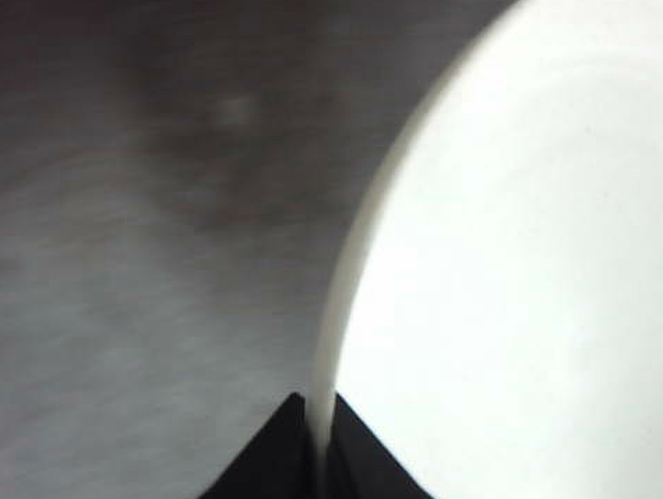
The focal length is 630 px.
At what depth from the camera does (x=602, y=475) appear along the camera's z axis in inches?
6.91

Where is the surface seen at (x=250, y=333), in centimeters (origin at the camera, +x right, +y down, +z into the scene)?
(-3.1, 3.2, 23.9)

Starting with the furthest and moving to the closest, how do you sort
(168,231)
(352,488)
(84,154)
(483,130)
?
(168,231) → (84,154) → (483,130) → (352,488)

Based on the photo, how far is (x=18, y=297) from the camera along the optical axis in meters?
0.19

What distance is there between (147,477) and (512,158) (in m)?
0.17

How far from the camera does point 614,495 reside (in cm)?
18.1

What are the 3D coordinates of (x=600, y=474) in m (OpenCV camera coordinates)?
(0.073, 0.061, 0.175)

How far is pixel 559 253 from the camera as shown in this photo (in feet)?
0.48

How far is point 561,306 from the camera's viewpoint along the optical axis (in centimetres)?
15.0

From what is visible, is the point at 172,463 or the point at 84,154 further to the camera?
the point at 172,463

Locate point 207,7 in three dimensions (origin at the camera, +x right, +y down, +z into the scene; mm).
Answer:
(-40, -77, 204)

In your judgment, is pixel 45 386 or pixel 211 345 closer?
pixel 45 386

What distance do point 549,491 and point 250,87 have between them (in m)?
0.15

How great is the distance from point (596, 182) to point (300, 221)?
117 mm

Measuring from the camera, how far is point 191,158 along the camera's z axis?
212 mm

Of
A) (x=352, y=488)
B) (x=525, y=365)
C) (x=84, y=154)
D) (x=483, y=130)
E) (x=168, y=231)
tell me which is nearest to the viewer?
(x=352, y=488)

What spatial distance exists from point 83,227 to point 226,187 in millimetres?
50

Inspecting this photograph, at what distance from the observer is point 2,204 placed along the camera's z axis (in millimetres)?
182

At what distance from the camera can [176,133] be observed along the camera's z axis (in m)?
0.21

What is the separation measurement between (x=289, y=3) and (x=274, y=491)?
0.18 metres

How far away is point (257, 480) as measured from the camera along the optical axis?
8.9 centimetres

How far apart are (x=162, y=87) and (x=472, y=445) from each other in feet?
0.46
